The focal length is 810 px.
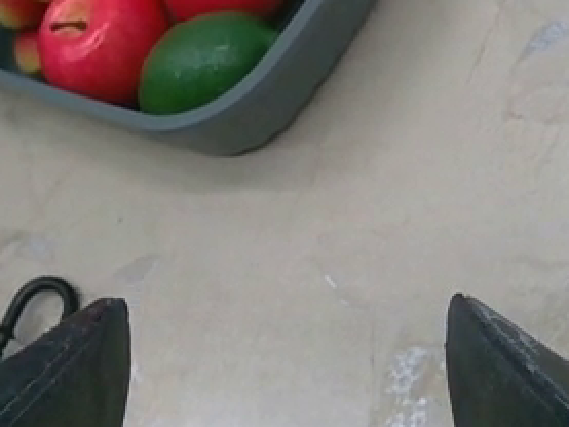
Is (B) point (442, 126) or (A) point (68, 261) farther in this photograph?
(A) point (68, 261)

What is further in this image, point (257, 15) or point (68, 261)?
point (68, 261)

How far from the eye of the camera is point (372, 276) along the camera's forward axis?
0.380m

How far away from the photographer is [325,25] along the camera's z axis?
0.402 m

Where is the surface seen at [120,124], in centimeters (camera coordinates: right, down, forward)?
(-8.2, -4.5, 40.7)

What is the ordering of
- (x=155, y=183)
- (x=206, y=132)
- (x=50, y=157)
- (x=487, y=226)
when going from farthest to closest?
(x=50, y=157) → (x=155, y=183) → (x=206, y=132) → (x=487, y=226)

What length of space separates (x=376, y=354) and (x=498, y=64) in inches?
6.18

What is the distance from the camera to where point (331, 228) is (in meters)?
0.401

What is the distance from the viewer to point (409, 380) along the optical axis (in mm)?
351

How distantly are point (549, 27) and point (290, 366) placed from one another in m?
0.209

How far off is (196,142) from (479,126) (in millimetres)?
143

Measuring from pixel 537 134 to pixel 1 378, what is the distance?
320 millimetres

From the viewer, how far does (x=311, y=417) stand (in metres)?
0.362

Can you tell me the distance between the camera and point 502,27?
41.0 centimetres

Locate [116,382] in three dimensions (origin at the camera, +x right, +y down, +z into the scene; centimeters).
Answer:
(-2.8, 2.9, 13.7)

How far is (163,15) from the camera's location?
45.0 cm

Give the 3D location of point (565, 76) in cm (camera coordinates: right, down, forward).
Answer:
(13.4, -6.5, 38.3)

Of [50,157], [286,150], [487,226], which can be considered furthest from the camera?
[50,157]

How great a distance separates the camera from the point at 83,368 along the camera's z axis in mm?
116

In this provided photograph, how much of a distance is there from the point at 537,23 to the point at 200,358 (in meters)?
0.237

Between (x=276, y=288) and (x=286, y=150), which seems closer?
(x=276, y=288)

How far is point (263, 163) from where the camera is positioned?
437 millimetres

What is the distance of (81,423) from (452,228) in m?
0.280
